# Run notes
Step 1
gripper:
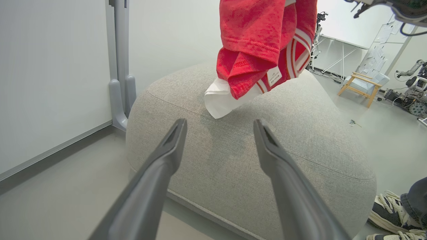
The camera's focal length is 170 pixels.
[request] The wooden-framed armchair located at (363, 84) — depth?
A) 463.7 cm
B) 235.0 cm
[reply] B
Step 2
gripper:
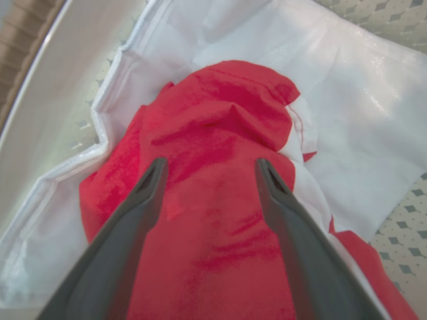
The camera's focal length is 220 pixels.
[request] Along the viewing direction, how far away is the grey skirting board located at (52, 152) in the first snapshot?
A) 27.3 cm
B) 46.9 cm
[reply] B
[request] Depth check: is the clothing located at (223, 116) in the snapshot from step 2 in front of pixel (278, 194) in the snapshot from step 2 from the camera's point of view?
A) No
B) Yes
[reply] A
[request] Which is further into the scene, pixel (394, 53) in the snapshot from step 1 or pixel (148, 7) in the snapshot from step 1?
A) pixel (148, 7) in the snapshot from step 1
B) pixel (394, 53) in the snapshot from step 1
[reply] B
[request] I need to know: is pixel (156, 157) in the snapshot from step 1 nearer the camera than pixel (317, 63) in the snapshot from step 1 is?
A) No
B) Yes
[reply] B
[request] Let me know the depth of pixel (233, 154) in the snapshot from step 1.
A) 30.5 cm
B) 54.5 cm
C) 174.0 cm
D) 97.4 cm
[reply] A
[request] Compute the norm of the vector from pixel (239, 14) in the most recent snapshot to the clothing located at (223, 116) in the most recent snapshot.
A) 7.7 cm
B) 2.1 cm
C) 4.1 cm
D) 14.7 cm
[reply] A
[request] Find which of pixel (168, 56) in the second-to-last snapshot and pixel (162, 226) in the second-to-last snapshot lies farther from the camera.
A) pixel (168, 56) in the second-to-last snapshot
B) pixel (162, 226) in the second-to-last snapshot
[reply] A
